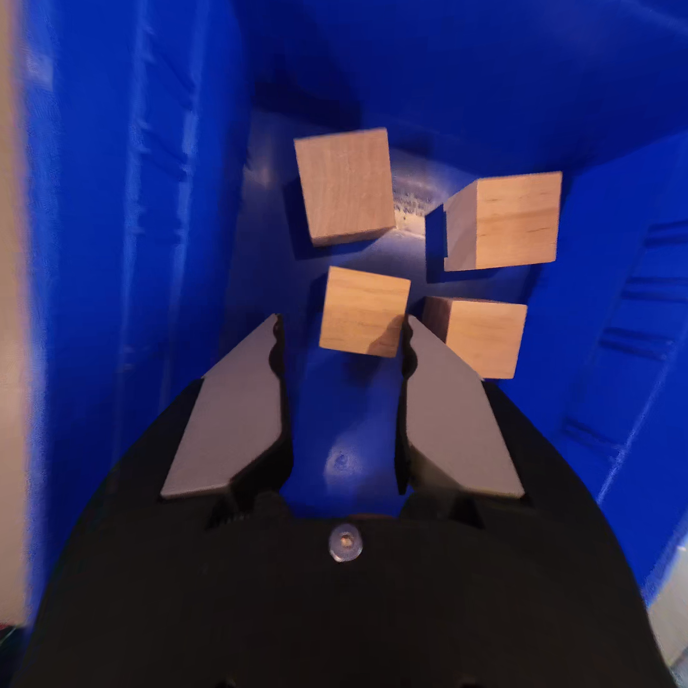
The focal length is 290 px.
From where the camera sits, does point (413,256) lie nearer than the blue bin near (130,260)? Nope
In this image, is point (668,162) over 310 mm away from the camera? Nope
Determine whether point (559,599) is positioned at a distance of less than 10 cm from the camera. Yep
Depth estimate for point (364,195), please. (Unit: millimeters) It's about 126 mm away.
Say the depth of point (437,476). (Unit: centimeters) Maybe 6.6 cm.
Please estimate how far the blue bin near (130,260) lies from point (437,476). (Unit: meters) roughly 0.110 m
